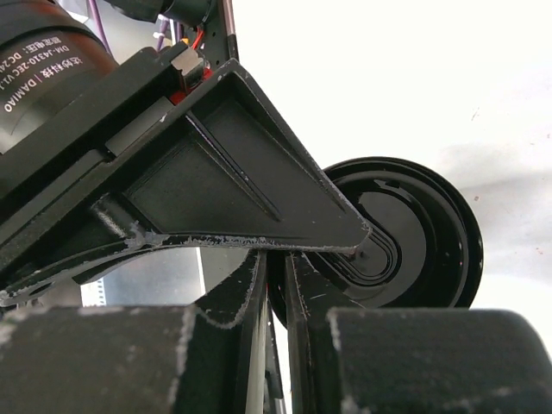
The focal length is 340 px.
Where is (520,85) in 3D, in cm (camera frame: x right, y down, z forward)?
(19.1, -9.8, 26.4)

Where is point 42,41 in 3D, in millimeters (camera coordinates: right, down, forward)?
(-80, -57, 113)

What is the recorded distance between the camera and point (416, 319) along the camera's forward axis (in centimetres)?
3.3

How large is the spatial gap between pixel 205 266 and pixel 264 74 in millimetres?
283

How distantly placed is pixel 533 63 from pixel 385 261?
0.226 m

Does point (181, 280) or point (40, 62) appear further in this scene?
point (181, 280)

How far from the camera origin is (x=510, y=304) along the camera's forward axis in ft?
0.907

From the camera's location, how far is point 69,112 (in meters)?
0.101

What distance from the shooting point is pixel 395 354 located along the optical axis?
0.032m

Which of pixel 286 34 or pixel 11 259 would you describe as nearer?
pixel 11 259

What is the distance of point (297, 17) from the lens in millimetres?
387

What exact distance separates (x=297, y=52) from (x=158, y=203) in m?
0.335

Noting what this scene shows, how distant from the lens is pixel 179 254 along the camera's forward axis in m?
0.544

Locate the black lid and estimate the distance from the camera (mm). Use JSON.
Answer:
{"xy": [423, 237], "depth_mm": 148}

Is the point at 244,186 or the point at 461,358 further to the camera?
the point at 244,186

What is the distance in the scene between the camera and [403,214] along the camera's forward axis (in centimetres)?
14.7

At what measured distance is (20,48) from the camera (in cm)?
11.0

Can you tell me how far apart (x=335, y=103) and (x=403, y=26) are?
0.311 feet
